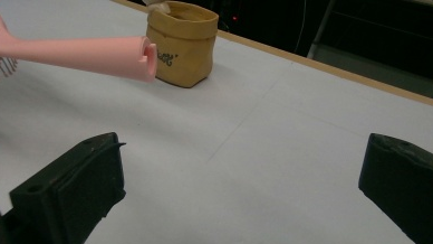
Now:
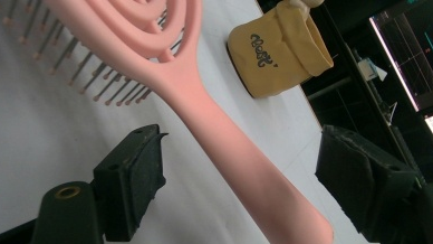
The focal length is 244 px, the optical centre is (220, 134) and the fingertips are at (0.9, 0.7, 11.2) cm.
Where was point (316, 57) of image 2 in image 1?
[191, 26]
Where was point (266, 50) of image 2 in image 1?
[163, 52]
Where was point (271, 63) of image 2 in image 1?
[173, 57]
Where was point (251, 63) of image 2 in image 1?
[164, 68]
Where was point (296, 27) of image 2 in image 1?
[163, 22]
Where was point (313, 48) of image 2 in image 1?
[182, 24]
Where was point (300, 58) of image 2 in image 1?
[183, 36]
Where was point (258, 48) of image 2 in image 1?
[159, 55]
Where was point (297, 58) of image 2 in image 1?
[182, 38]
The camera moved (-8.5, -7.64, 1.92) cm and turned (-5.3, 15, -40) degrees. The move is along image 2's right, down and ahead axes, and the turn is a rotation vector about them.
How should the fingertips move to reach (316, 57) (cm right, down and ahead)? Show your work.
Match in image 1: (191, 26)
Lens distortion: small
Without the rotation = (191, 26) rotated by (5.3, -15, 40) degrees = (218, -19)
Disparity in x = 218 - 316 = -98 px
Pixels from centre = 218 - 220 = -2 px
Depth = (focal length * move right - pixels from centre * move ahead) / disparity = (244 * (-8.5) - (-2) * 1.92) / (-98) = (-2074 - (-3.84)) / (-98) = -2070.16 / (-98) = 21.1 cm
Right of the camera = (x - centre x) * depth / focal length = (316 - 220) * 21.1 / 244 = 8.3 cm
Down from the camera = (y - centre y) * depth / focal length = (57 - 134) * 21.1 / 244 = -6.7 cm
Offset = (right, down, depth) - fingertips = (8.3, -6.7, 21.1) - (0.9, 0.7, 11.2) = (7.4, -7.4, 9.9) cm
If I closed now, would that point be between the fingertips? no
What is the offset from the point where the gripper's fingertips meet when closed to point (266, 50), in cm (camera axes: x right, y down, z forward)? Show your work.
Match in image 1: (163, 52)
Lens distortion: small
Without the rotation = (163, 52) rotated by (5.3, -15, 40) degrees = (176, -21)
Disparity in x = 176 - 266 = -90 px
Pixels from centre = 176 - 220 = -44 px
Depth = (focal length * move right - pixels from centre * move ahead) / disparity = (244 * (-8.5) - (-44) * 1.92) / (-90) = (-2074 - (-84.48)) / (-90) = -1989.52 / (-90) = 22.1 cm
Right of the camera = (x - centre x) * depth / focal length = (266 - 220) * 22.1 / 244 = 4.2 cm
Down from the camera = (y - centre y) * depth / focal length = (50 - 134) * 22.1 / 244 = -7.6 cm
Offset = (right, down, depth) - fingertips = (4.2, -7.6, 22.1) - (0.9, 0.7, 11.2) = (3.3, -8.3, 10.9) cm
If I closed now, would that point be between the fingertips? no
